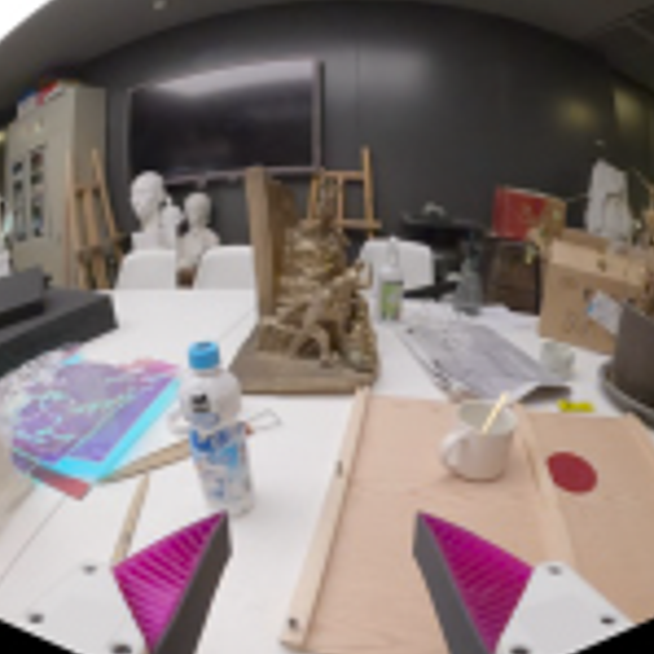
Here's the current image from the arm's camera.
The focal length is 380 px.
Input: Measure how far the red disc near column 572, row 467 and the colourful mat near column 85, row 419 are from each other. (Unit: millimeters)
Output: It comes to 772 mm.
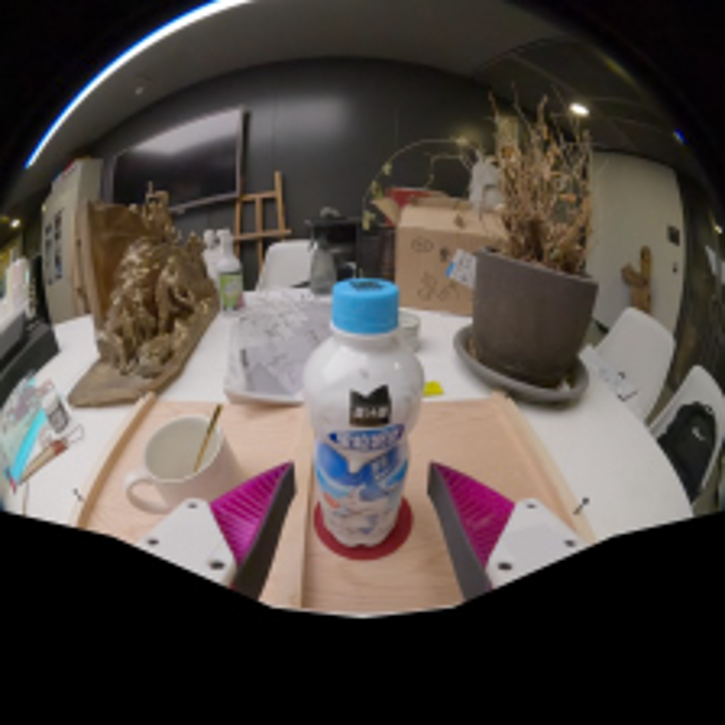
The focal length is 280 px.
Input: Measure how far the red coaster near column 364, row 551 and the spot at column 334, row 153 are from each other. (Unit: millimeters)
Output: It comes to 2370 mm.
